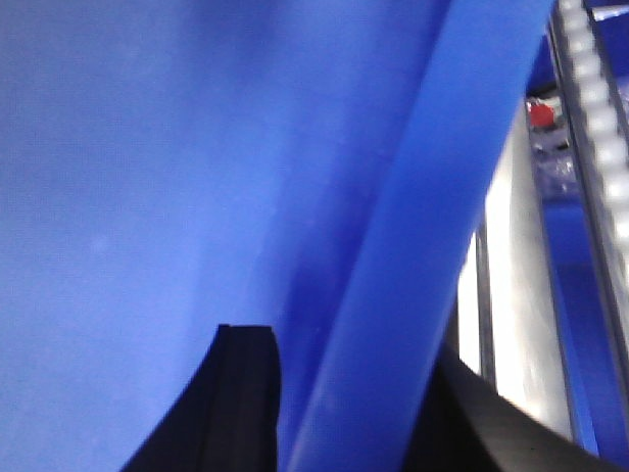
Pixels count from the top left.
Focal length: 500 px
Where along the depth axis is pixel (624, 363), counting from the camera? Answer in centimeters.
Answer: 27.6 centimeters
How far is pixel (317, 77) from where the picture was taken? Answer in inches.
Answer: 10.5 inches
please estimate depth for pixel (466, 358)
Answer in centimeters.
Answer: 28.8 centimeters
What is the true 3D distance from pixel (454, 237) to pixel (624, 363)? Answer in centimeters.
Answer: 24.6 centimeters
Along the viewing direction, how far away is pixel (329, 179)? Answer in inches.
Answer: 9.8 inches
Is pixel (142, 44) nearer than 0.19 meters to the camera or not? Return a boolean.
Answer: false
